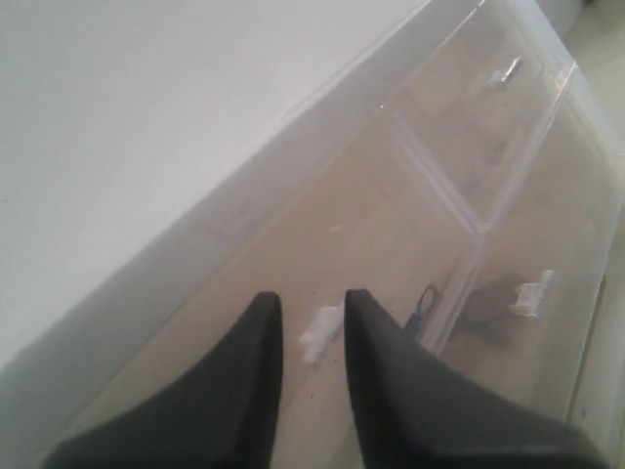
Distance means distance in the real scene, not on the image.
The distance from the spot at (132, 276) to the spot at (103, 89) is 289mm.
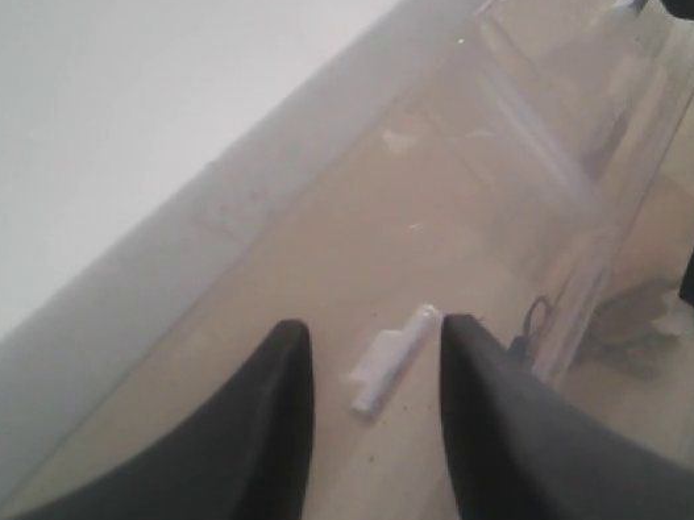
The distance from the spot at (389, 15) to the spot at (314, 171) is 51mm.
